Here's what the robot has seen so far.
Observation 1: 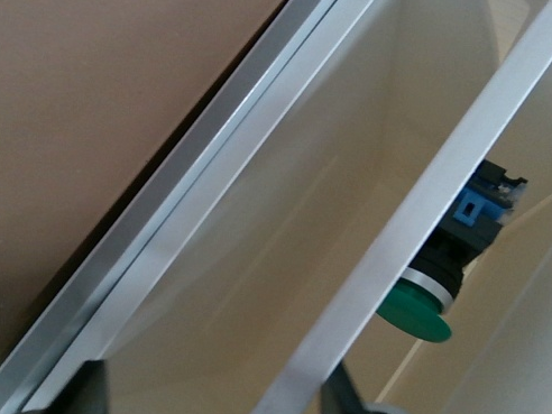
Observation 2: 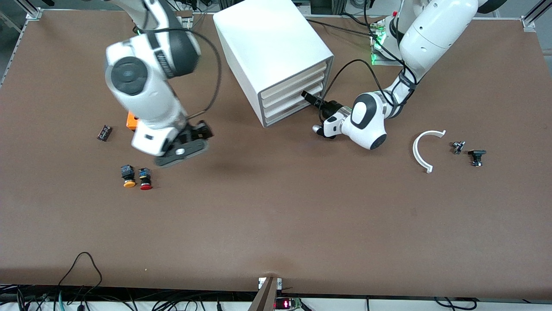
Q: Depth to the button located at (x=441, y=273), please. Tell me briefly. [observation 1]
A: Somewhere near 199 millimetres.
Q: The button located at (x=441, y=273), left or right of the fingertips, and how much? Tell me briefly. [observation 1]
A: 102 millimetres to the right to line up with the button located at (x=441, y=273).
